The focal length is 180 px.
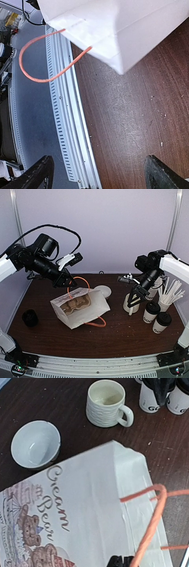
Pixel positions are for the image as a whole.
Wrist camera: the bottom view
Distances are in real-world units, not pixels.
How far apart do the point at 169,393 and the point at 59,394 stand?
321 millimetres

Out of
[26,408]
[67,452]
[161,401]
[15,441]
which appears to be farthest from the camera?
[26,408]

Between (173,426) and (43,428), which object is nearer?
(43,428)

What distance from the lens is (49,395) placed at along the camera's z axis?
51.2cm

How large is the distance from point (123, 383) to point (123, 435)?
0.647 feet

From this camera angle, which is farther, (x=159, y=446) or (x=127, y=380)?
(x=127, y=380)

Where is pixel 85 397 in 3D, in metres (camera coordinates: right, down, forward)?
(-0.030, -0.217, 0.506)

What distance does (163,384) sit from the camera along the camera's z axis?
258 mm

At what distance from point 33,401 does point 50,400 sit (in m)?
0.054

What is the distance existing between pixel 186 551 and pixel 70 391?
1.769 ft

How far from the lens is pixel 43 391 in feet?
1.700

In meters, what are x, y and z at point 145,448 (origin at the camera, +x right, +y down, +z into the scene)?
(0.129, -0.062, 0.452)

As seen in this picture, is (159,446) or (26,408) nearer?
(159,446)

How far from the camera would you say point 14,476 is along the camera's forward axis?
43.0cm

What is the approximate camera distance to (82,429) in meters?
0.470

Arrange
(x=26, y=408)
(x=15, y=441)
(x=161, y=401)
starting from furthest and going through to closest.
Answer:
(x=26, y=408), (x=15, y=441), (x=161, y=401)

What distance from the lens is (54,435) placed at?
0.408m

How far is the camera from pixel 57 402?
503 millimetres

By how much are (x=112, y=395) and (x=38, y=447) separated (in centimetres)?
23.5

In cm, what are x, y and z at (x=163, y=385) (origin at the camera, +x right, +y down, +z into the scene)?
(10.8, -14.1, 25.8)

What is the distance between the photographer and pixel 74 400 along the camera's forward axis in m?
0.503

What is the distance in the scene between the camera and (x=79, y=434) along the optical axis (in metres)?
0.465

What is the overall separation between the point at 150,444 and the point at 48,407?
307mm
